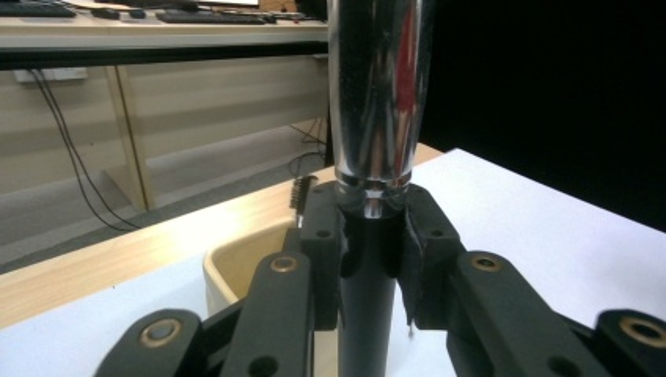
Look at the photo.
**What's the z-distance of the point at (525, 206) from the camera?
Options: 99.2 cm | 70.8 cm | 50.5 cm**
50.5 cm

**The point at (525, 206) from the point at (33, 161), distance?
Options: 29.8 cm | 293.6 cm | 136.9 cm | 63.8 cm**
136.9 cm

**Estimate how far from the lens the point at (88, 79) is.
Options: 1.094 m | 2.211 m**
1.094 m

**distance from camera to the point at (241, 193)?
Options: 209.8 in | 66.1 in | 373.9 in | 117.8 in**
66.1 in

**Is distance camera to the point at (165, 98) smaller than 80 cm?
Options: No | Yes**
No

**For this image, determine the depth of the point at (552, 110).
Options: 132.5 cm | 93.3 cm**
93.3 cm

